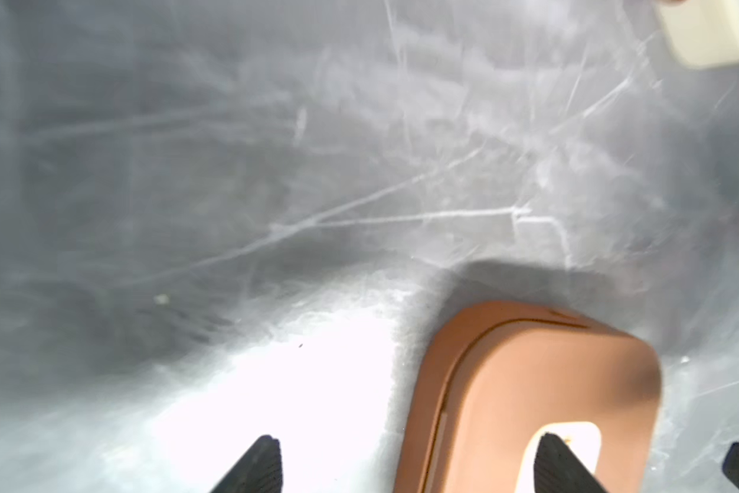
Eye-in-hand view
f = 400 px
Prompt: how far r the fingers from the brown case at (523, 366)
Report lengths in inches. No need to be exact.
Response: 2

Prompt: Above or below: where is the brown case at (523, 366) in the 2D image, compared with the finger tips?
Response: above

